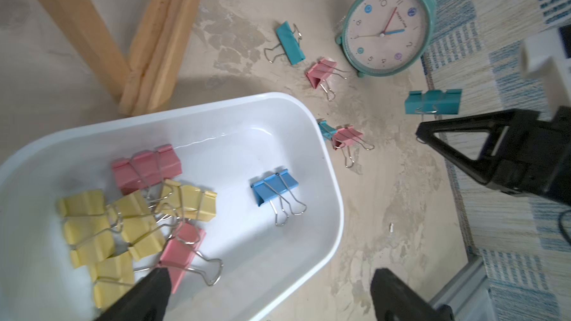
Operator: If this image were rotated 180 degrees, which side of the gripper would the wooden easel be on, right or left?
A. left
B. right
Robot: B
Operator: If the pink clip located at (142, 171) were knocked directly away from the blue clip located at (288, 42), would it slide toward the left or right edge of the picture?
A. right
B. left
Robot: B
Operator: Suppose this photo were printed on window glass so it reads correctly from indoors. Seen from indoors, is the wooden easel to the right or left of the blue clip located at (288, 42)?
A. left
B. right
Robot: A
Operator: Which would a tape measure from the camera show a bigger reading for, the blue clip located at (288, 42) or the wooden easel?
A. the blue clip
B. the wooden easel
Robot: A
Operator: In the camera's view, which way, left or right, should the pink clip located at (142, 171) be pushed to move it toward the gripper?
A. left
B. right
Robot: B
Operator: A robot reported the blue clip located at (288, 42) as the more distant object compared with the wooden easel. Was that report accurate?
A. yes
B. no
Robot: A
